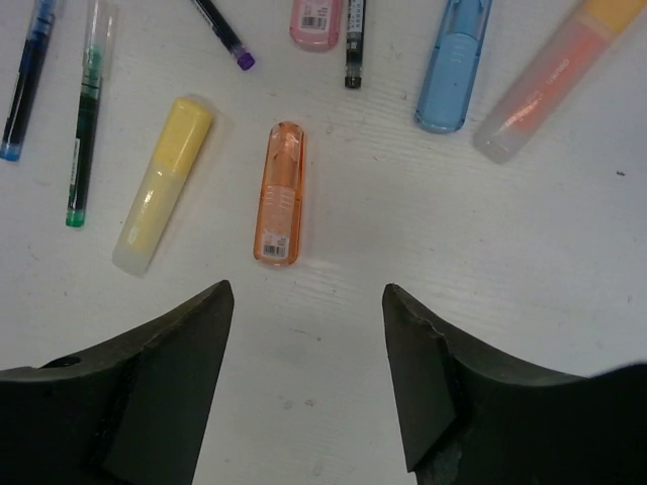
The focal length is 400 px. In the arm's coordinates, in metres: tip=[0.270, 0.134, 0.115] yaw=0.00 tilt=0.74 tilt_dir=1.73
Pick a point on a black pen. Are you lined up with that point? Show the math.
Black pen: pixel (354, 40)
Spot straight below the gripper: (338, 250)
Gap right in the picture ≈ 0.009 m
Gap up in the picture ≈ 0.119 m
Picture right, in the arm's axes = (cos(yaw), sin(yaw)) = (cos(0.00), sin(0.00)) = (1.000, 0.000)
Picture up, in the arm's axes = (-sin(yaw), cos(yaw)) = (0.000, 1.000)
Move = gap right × picture right + gap up × picture up = 0.009 × (1.000, 0.000) + 0.119 × (0.000, 1.000) = (0.009, 0.119) m
Target = tip + move = (0.270, 0.134) + (0.009, 0.119) = (0.279, 0.253) m
Distance to move = √(0.009² + 0.119²) = 0.119 m
Lined up (within 0.02 m)? 0.119 ≥ 0.02, so no
